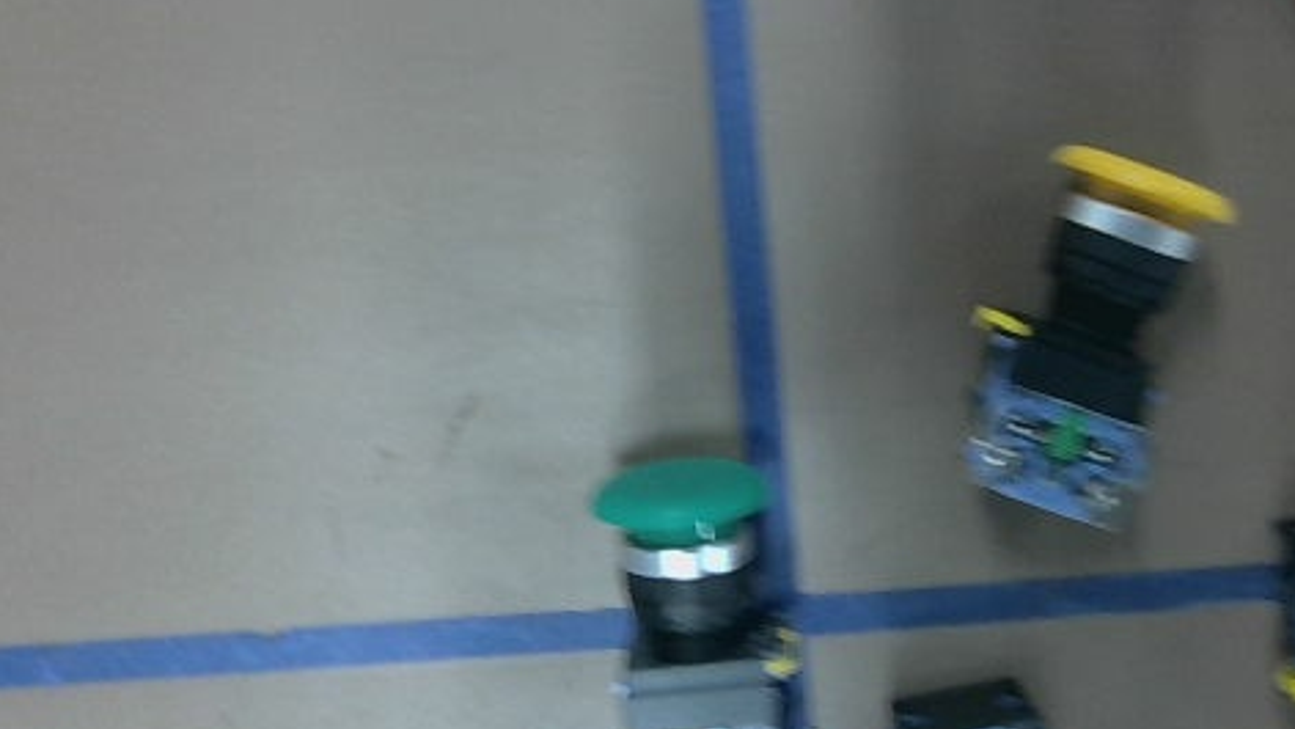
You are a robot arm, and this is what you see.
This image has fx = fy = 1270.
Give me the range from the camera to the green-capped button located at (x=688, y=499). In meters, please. 0.269
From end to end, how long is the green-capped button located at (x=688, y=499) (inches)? 1.4
